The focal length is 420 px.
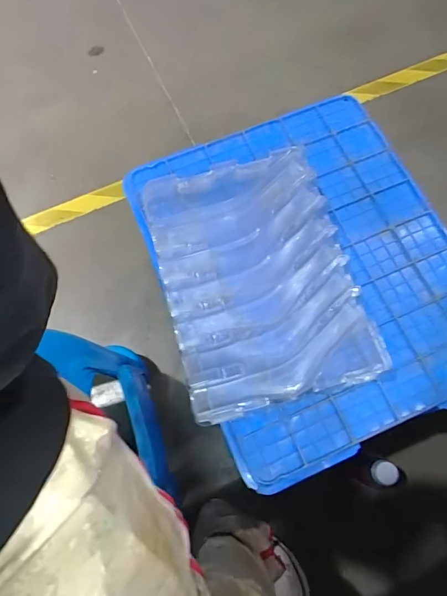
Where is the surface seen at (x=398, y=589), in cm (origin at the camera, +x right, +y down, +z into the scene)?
(32.4, 54.0, 77.6)

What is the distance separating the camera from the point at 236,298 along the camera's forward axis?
646mm

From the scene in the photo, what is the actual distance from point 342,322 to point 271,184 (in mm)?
256

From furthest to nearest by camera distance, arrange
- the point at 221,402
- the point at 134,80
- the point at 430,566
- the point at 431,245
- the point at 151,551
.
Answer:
the point at 134,80 > the point at 430,566 > the point at 431,245 > the point at 221,402 > the point at 151,551

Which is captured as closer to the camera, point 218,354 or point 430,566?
point 218,354

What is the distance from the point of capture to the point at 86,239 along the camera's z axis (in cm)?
100.3

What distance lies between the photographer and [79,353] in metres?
0.617

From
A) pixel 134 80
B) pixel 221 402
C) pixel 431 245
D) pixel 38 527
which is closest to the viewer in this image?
pixel 38 527

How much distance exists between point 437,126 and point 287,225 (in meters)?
0.819

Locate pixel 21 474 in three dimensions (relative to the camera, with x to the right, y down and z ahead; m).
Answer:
(-0.143, 0.125, 0.297)

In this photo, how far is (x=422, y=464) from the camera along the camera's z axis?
0.889 meters

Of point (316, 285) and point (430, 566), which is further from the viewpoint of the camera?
point (430, 566)

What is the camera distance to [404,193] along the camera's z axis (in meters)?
0.733

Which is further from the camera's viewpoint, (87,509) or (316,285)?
(316,285)

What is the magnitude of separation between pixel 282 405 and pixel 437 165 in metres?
0.918

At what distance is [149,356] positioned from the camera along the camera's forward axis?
0.974m

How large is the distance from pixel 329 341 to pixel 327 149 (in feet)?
1.193

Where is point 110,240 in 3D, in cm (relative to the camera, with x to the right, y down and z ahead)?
(-26.9, -13.8, 100.1)

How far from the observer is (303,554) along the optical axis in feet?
2.753

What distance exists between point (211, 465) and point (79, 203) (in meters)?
0.715

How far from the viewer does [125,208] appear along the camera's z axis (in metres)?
1.036

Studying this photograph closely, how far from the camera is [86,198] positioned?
107.9 centimetres

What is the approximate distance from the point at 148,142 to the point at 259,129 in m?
0.641
